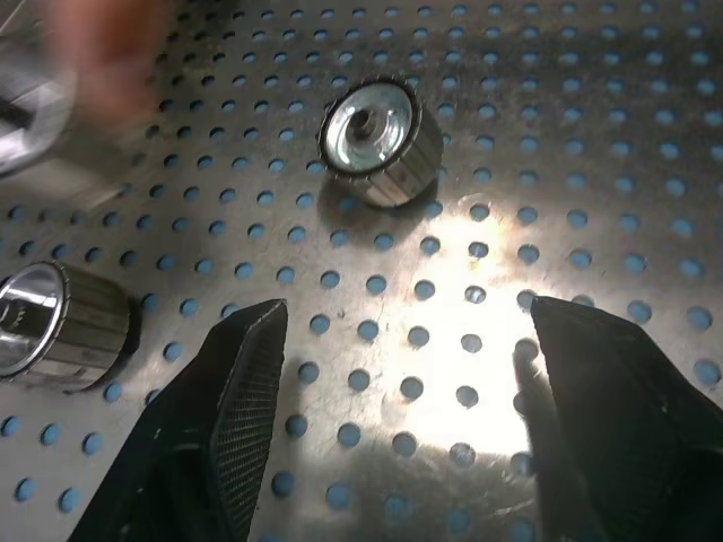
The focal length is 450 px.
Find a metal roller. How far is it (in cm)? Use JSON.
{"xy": [380, 138], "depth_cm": 13.3}
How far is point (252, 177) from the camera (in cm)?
16.3
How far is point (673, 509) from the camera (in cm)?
6.2
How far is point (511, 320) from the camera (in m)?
0.12
